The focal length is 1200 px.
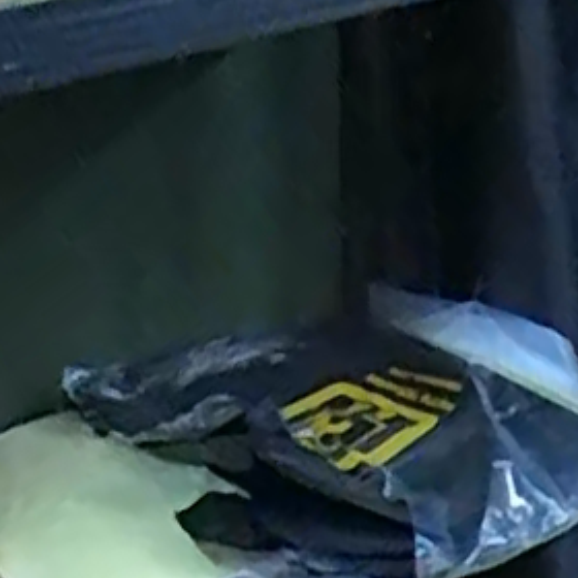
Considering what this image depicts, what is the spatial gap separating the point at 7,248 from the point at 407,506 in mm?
396

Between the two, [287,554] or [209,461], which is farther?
[209,461]

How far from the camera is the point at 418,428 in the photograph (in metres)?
1.00

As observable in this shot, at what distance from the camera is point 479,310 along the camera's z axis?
1.15m

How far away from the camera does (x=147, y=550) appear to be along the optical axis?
2.841 ft

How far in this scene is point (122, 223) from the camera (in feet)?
3.62

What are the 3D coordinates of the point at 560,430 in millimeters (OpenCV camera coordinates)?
(223, 117, 977)

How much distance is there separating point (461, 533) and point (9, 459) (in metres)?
0.37

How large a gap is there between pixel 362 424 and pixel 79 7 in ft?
1.51

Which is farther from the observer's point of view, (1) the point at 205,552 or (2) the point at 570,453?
(2) the point at 570,453

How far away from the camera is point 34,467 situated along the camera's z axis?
3.235 ft

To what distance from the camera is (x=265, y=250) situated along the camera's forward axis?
124.6cm

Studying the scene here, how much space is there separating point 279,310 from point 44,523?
0.36m

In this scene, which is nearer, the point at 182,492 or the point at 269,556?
the point at 269,556

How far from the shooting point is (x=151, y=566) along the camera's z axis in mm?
850

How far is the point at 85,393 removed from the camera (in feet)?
3.51

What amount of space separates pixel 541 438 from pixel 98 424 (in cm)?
37.6

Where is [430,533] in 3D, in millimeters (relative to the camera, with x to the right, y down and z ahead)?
(105, 181, 882)

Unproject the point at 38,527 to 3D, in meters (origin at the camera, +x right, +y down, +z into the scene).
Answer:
(-0.194, 0.185, 0.943)

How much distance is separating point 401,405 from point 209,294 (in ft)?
0.96

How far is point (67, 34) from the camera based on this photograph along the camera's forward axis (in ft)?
2.22
